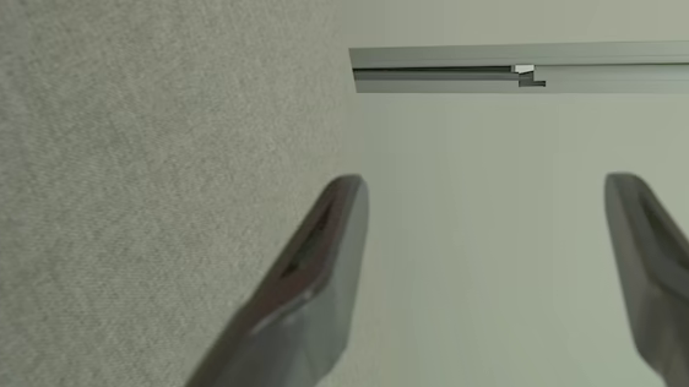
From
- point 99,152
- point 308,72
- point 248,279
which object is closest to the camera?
point 99,152

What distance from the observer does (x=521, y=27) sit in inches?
27.35

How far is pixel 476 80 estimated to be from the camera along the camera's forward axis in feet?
2.48

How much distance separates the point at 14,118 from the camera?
156 mm

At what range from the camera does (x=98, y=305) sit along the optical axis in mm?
183

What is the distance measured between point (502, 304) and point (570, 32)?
1.469 ft

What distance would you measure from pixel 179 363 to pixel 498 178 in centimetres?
66.1

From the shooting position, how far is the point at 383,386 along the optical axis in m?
0.50

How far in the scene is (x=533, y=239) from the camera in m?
0.86

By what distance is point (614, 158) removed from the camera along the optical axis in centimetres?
75.5

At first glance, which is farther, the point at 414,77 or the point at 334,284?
the point at 414,77

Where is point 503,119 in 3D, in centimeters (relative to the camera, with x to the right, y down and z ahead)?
(20.6, -9.8, 77.0)

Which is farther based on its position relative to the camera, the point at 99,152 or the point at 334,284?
the point at 99,152

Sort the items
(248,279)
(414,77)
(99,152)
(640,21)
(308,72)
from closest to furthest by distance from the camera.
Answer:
(99,152) → (248,279) → (308,72) → (640,21) → (414,77)

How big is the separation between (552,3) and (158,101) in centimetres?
58.4

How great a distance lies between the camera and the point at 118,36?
18.8 centimetres

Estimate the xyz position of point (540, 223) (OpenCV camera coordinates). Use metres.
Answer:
(0.278, 0.044, 0.840)

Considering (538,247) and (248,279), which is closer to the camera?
(248,279)

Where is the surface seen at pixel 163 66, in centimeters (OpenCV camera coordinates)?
(-5.6, -4.1, 20.8)

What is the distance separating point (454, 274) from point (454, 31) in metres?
0.39

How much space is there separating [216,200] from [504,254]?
2.320ft

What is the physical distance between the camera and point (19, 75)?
157 millimetres

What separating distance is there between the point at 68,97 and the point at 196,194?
0.204ft
